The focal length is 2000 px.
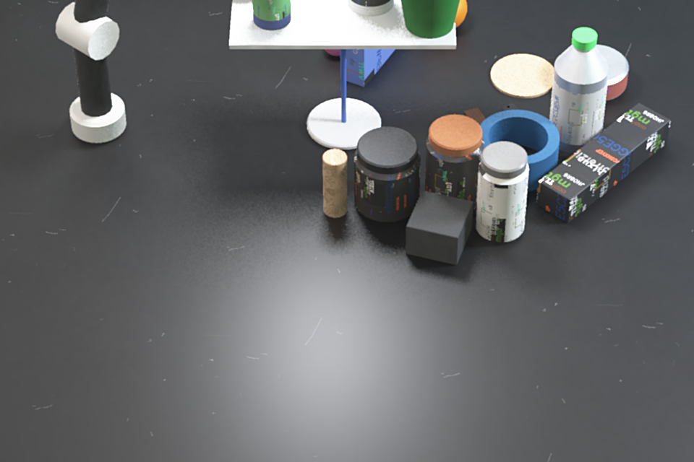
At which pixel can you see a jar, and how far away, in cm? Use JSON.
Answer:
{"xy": [454, 157], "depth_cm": 240.6}

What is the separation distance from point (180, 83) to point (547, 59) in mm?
497

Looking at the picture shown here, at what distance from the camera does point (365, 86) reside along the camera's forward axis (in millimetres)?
2666

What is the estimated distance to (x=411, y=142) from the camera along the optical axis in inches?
96.09

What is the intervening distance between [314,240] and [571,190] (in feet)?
1.058

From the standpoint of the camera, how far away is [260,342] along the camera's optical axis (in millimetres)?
2334

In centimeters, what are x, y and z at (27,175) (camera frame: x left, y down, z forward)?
(40.7, -7.1, 254.4)

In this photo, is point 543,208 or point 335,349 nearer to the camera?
point 335,349

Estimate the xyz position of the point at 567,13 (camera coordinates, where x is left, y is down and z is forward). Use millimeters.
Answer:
(-306, -303, 2777)

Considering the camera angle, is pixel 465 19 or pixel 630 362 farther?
pixel 465 19

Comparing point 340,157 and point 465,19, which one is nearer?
point 340,157

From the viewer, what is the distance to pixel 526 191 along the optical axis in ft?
7.922

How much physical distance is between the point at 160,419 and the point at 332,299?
0.268 metres

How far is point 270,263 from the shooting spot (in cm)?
242.7

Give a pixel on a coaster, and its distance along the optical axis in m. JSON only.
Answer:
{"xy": [523, 76], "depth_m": 2.674}

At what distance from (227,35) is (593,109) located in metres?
0.540

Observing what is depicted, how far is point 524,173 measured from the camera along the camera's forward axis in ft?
7.832

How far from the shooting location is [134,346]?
233.1 centimetres

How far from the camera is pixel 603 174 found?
97.73 inches
